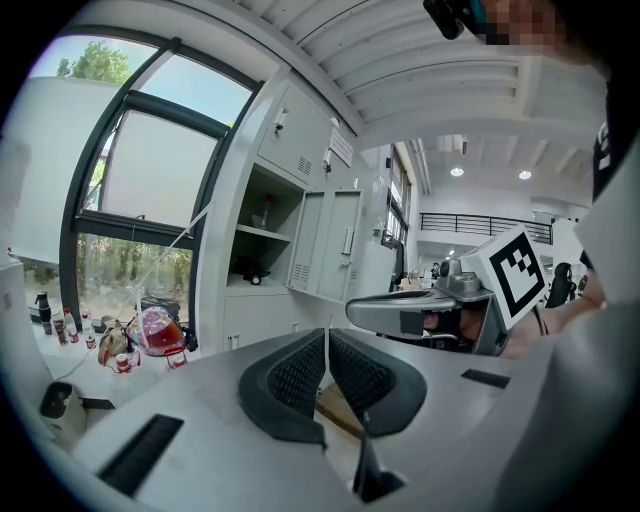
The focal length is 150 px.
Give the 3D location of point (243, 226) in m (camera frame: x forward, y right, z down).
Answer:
(0.494, -0.276, -0.102)

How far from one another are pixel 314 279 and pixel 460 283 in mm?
481

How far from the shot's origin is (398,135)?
54.30 inches

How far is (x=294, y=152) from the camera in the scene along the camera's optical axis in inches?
21.26

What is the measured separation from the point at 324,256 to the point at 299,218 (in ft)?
0.651

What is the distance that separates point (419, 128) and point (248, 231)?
2009 mm

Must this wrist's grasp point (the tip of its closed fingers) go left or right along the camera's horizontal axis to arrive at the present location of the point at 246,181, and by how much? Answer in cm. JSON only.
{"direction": "left", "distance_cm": 24.9}

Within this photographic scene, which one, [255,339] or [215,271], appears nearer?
[215,271]

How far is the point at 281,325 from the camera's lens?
0.603 meters

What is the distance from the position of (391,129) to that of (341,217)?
1802mm

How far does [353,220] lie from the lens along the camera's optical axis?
0.523 meters

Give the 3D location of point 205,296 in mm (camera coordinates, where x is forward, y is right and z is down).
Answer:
(482, -442, 157)

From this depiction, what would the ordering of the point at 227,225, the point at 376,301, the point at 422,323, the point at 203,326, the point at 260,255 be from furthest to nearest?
the point at 260,255
the point at 203,326
the point at 227,225
the point at 376,301
the point at 422,323

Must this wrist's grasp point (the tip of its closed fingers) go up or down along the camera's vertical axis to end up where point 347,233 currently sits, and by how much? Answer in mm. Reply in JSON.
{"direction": "up", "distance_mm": 131}

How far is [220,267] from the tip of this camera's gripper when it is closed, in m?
0.432

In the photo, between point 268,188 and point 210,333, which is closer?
point 210,333

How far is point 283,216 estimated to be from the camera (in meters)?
0.732

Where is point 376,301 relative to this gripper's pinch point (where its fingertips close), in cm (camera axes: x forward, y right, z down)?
(2.4, 4.4, -1.0)

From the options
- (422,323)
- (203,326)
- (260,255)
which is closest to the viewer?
(422,323)

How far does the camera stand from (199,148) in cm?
74.1

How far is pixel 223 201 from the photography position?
0.478 m

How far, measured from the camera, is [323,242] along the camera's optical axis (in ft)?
1.828

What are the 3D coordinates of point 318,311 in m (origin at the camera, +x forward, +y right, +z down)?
(0.777, -0.017, 0.301)

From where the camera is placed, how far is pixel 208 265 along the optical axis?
1.600 ft

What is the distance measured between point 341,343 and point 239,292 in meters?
0.472

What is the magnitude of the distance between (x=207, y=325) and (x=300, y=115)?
93.9 centimetres

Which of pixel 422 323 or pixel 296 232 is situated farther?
pixel 296 232
